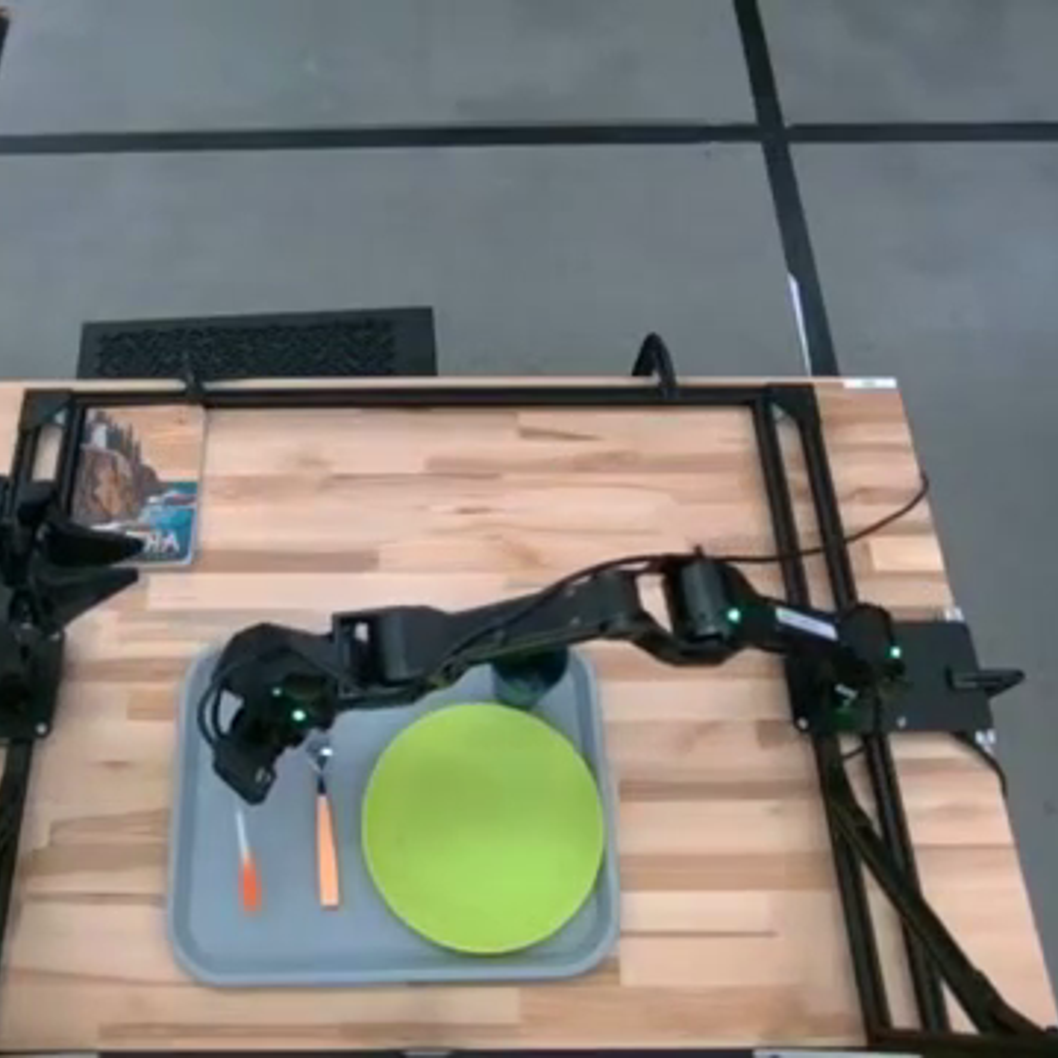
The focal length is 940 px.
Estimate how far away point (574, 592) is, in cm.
74.2
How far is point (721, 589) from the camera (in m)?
0.754
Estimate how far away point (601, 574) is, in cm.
74.0
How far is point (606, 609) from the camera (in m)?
0.725
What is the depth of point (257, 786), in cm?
81.0
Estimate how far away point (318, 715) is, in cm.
83.9
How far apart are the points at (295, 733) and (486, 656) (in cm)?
20.6
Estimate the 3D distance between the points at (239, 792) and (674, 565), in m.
0.420
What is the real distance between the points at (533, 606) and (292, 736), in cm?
26.9
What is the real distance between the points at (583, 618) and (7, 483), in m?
0.445
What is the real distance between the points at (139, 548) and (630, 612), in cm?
38.7
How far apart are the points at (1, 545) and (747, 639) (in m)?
0.585
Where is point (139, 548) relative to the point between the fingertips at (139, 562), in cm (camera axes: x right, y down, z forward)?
-0.4, -1.1, 1.3
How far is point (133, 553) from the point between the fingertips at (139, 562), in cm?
1.9
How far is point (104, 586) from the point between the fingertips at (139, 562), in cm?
3.6
